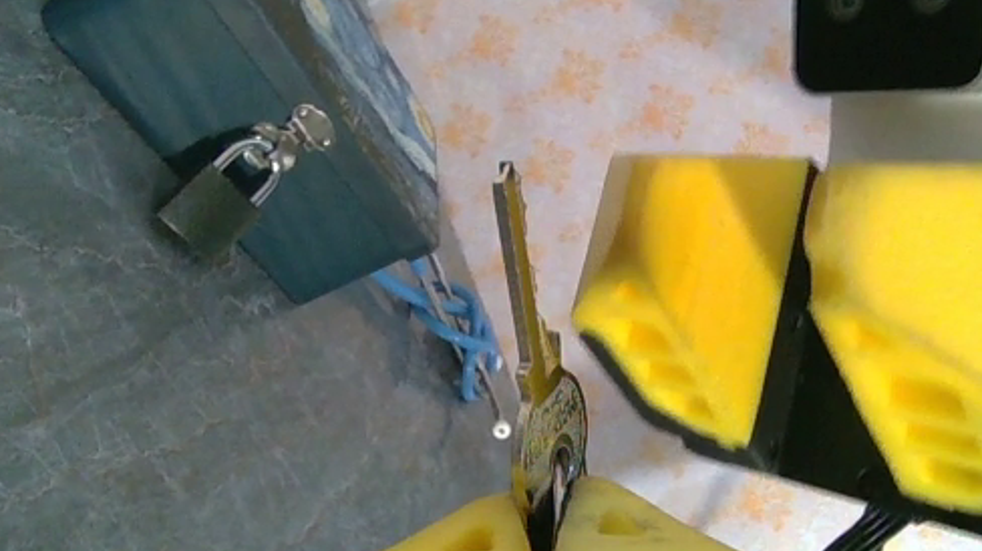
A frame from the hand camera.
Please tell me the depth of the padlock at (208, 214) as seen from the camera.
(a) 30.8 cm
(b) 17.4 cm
a
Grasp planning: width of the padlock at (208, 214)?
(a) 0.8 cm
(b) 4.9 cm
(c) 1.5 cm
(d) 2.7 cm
d
